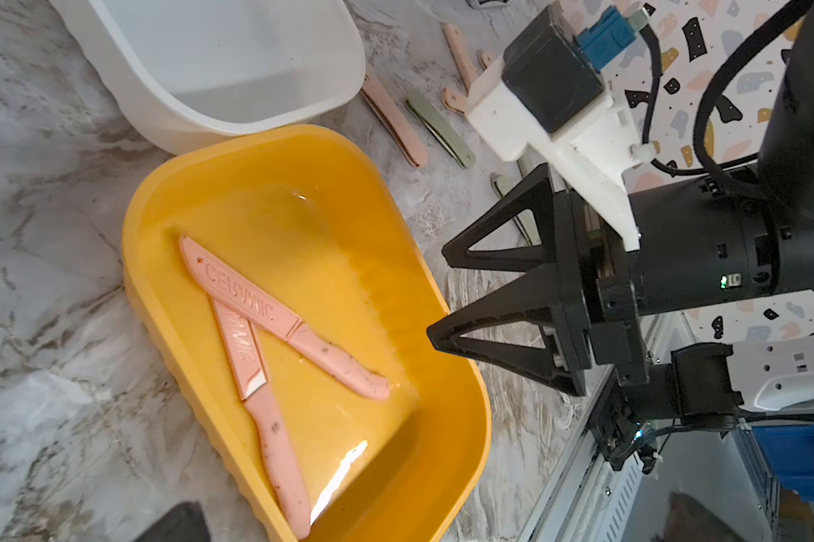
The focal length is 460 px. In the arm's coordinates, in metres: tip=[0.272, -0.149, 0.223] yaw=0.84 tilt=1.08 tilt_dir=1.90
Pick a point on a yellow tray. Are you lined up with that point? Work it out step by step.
Yellow tray: pixel (282, 199)
Going straight down, the gripper lands at: (165, 496)
Error right in the picture ≈ 0.034 m
Error up in the picture ≈ 0.176 m
Picture right, in the arm's axes = (cos(yaw), sin(yaw)) = (cos(0.84), sin(0.84)) = (0.667, 0.745)
Picture up, in the arm's axes = (-sin(yaw), cos(yaw)) = (-0.745, 0.667)
Move = error right · picture right + error up · picture up = 0.034 · (0.667, 0.745) + 0.176 · (-0.745, 0.667) = (-0.108, 0.143) m
New position = tip + move = (0.272, -0.149) + (-0.108, 0.143) = (0.164, -0.006) m
Length of the move = √((-0.108)² + 0.143²) = 0.179 m
Lined up (within 0.02 m)? 0.179 ≥ 0.02, so no
